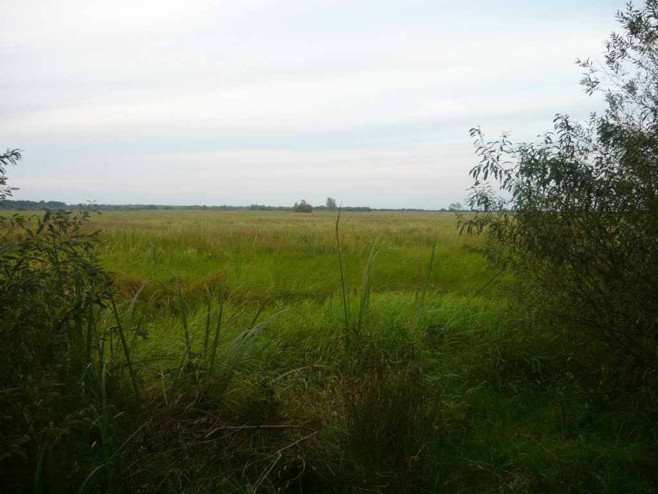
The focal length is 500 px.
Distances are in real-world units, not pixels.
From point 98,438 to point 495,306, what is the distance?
15.2 feet

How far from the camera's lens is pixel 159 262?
8.80m

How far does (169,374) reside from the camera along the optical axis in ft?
11.7

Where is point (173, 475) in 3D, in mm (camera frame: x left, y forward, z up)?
(831, 2662, -1220)

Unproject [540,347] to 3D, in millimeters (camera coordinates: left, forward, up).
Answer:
(-1976, 4641, -939)

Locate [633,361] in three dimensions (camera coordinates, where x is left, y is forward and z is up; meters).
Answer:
(-2.36, 3.86, -0.89)

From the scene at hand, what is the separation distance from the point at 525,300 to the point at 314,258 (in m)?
6.05

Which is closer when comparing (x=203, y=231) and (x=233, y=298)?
(x=233, y=298)

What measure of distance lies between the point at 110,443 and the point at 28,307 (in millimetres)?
792

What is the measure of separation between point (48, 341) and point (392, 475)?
1940 mm

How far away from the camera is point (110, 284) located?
2.75 m

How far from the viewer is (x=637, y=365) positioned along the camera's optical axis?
3.89 m

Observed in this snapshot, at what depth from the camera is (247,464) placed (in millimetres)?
2566

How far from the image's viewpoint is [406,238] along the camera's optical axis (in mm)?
13969

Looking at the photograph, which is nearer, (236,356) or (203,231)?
(236,356)

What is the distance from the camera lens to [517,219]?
4.36 metres

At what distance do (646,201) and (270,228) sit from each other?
13.3m

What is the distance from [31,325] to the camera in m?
2.55

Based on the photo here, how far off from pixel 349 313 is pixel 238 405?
188 cm

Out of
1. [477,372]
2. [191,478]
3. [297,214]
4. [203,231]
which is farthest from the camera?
[297,214]

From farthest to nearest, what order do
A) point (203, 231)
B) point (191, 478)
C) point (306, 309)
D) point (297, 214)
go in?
point (297, 214) > point (203, 231) > point (306, 309) > point (191, 478)

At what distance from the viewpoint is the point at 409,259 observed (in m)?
10.1

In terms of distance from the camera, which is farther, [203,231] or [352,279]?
[203,231]
